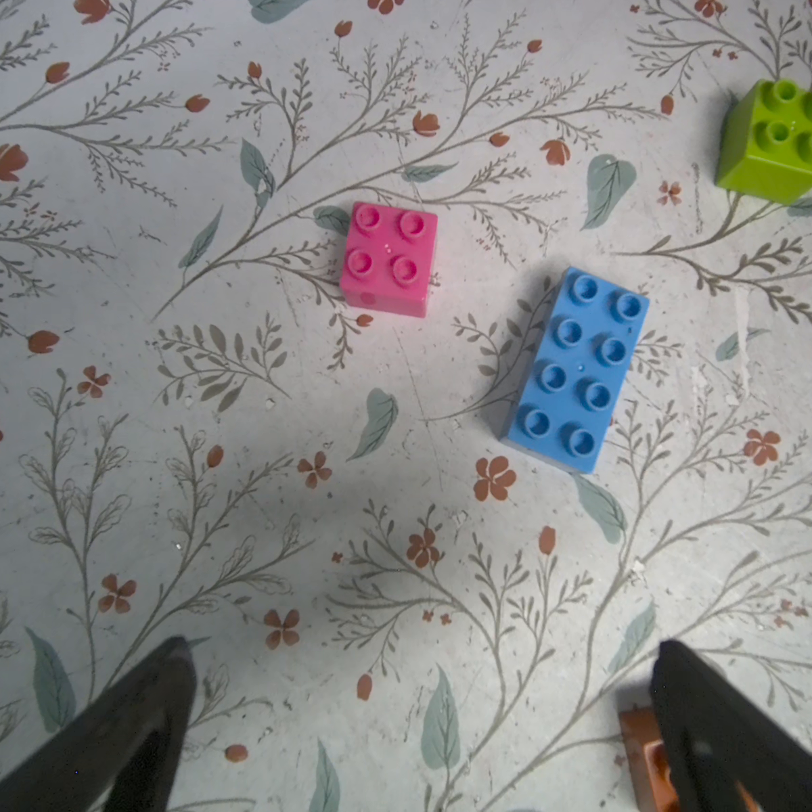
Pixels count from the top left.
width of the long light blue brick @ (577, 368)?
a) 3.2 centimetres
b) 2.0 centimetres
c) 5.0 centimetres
a
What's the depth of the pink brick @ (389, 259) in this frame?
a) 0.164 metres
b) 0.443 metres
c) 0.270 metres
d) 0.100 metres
a
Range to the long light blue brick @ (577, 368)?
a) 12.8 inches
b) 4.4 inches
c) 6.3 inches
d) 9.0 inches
c
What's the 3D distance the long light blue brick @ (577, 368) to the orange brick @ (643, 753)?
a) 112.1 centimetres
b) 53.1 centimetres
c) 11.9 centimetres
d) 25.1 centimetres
c
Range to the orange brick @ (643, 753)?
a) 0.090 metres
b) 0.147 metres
b
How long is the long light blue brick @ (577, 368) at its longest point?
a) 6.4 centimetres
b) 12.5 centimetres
a
